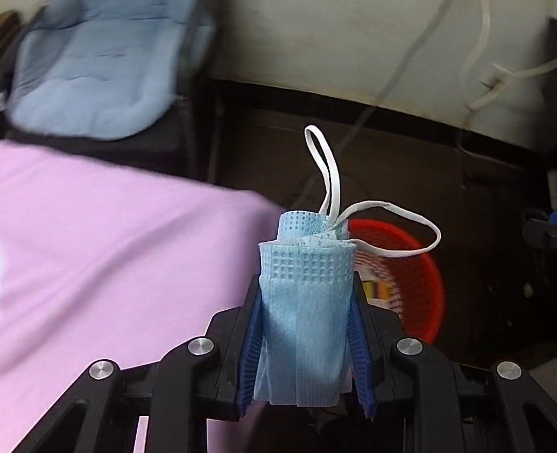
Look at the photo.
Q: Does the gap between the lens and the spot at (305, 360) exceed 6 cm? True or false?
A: True.
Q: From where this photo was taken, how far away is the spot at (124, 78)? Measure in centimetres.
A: 63.5 cm.
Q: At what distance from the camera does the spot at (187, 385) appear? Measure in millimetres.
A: 66 mm.
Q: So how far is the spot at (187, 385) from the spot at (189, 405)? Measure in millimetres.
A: 6 mm.
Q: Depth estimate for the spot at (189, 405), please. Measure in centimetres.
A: 6.0 cm.
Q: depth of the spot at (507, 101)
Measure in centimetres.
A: 89.1 cm.
